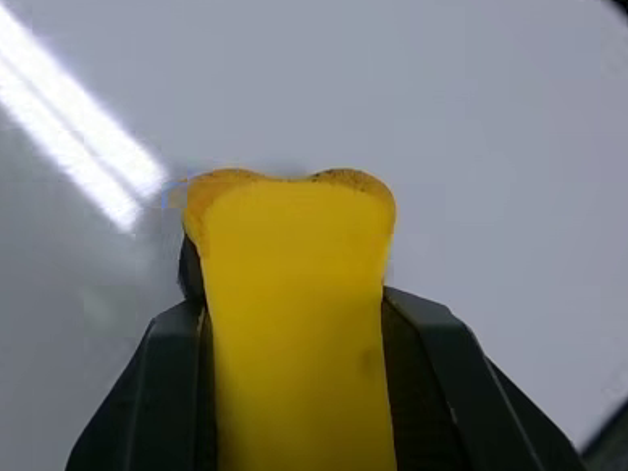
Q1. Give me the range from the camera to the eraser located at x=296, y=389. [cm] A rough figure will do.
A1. The depth is 9 centimetres.

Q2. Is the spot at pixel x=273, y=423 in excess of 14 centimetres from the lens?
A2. no

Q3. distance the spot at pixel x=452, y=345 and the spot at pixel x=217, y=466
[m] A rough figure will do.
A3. They're about 0.03 metres apart.

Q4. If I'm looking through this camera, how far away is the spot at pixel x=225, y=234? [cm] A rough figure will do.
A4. Looks like 9 centimetres.

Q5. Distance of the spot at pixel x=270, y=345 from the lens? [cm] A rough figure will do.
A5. Approximately 9 centimetres.

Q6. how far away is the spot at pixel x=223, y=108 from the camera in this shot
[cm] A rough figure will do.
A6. Maybe 12 centimetres.

